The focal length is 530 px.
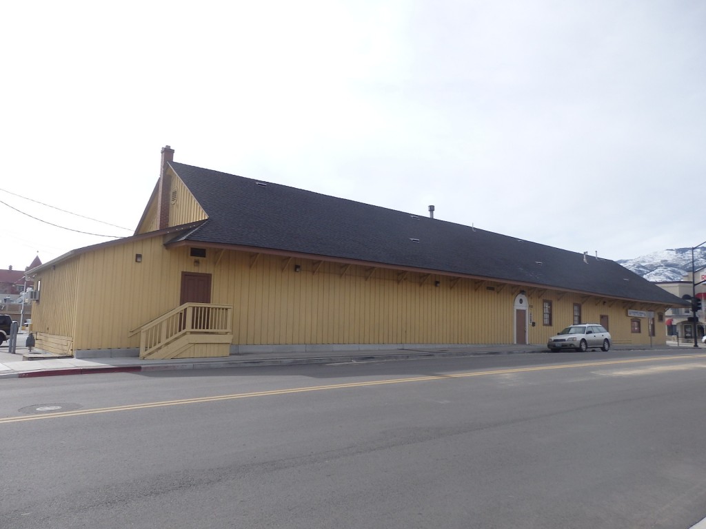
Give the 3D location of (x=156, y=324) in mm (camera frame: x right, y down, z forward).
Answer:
(-6094, 1874, 16422)

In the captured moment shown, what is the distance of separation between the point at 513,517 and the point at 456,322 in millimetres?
22162

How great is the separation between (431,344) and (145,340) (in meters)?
13.5

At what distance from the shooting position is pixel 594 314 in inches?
1411

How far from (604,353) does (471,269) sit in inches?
290

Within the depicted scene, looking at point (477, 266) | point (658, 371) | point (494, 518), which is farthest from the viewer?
point (477, 266)

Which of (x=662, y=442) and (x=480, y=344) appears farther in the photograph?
(x=480, y=344)

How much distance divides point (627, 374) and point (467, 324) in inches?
495

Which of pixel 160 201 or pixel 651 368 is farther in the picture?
pixel 160 201

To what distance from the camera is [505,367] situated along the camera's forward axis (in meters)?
15.5

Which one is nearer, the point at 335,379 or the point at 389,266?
the point at 335,379

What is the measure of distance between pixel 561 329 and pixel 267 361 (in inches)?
905

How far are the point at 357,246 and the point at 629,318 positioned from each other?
27.6 m

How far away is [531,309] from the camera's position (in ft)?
102

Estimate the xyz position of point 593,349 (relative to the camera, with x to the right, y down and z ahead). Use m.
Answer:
(13.41, 4.75, 29.50)

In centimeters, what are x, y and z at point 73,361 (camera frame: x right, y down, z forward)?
(-794, 275, 1501)

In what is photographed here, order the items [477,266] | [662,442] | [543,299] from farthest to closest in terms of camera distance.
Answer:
[543,299] → [477,266] → [662,442]

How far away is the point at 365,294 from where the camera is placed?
22.5m

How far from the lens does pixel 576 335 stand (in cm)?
2697

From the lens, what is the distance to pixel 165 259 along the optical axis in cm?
1756

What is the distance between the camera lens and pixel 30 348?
18906mm

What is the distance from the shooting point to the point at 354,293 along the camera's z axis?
871 inches

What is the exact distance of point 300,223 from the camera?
2172 centimetres
